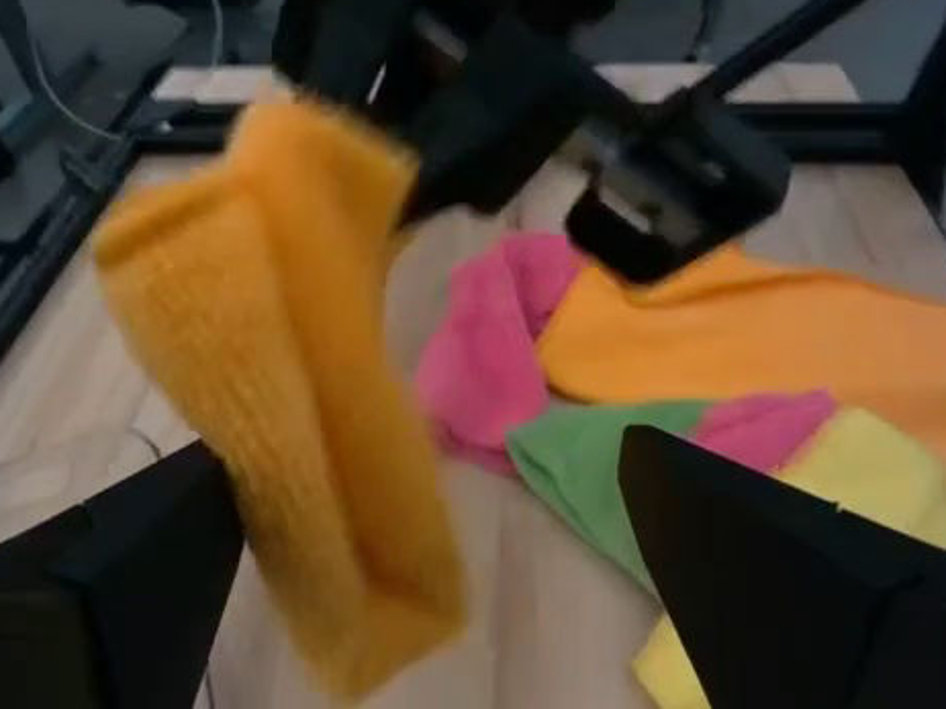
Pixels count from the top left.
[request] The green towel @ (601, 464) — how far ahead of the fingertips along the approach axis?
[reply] Approximately 23.2 centimetres
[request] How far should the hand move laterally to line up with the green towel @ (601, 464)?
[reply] Right: 10.8 centimetres
